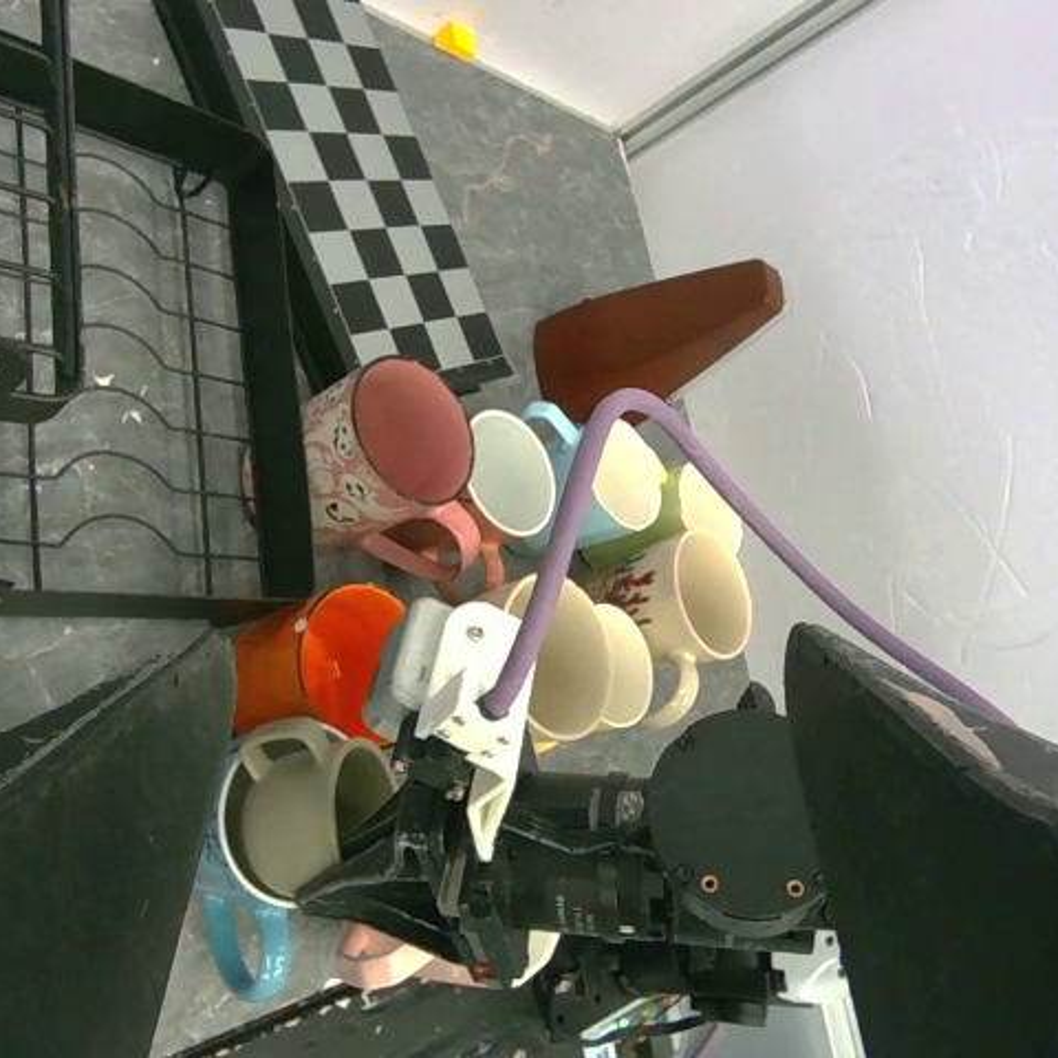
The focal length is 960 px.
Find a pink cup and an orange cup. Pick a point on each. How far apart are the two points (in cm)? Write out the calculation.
Pink cup: at (389, 446), depth ≈ 50.5 cm
Orange cup: at (311, 649), depth ≈ 48.7 cm
Offset across the image ≈ 11.1 cm
Depth offset = 50.5 - 48.7 = 1.8 cm
Distance = √(offset across the image² + depth offset²) = √(11.1² + 1.8²) = 11.2 cm
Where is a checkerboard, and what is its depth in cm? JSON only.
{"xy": [382, 252], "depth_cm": 65.6}
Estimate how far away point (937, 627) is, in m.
0.844
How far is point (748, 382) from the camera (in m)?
0.968
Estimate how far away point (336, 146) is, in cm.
65.1
